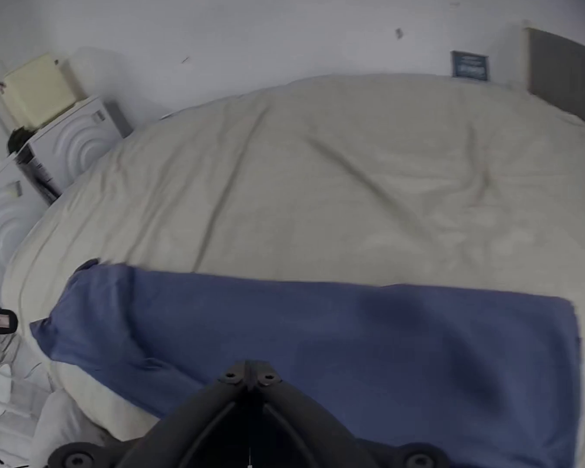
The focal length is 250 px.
[request] Could you estimate how far pixel 390,67 is from the camera? Tell me briefly.
[reply] From where the picture was taken, pixel 390,67 is about 0.848 meters away.
[request] Quick check: how far is pixel 162,86 from pixel 205,135? Tell me briefly.
[reply] The 3D distance between pixel 162,86 and pixel 205,135 comes to 0.866 meters.
[request] How far does the camera sit from pixel 251,171? Tell me briefly.
[reply] Pixel 251,171 sits 0.414 meters from the camera.
